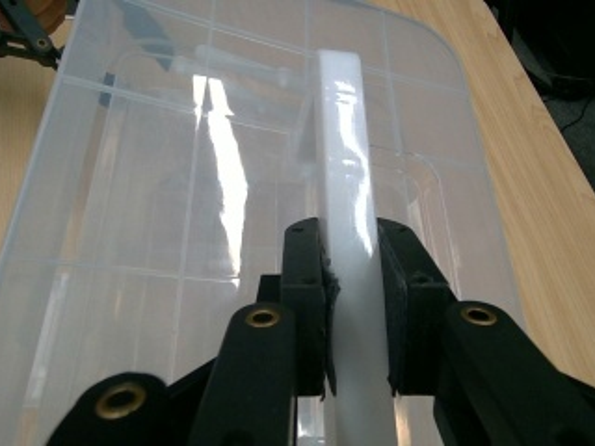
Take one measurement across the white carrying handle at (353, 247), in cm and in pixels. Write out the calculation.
Actual span ≈ 1.2 cm
Opposite edges: (325, 250), (377, 246)
Span in pixels = sqrt((377 - 325)^2 + (250 - 246)^2) = 52 px
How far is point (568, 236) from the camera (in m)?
0.41
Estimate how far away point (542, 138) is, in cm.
46.5
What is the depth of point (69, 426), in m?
0.05
